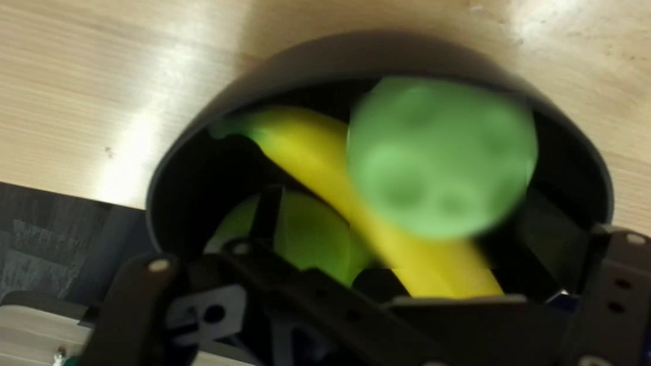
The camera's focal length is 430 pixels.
Q: what depth is the spot at 161,96 at
A: 21.0 cm
Q: What's nearer the camera in this picture, the curved yellow banana @ 314,153 or the spot at 629,281?
A: the spot at 629,281
Q: I want to know how far the spot at 16,169 is from the camera.
A: 25.1 cm
Q: Distance of the spot at 412,7 from the lens?
A: 17.3 cm
Q: How far is the spot at 54,127 from me, looking through this camera?
A: 22.7 cm
Q: Checking: how far is the spot at 233,10 from my camera right now?
A: 17.9 cm
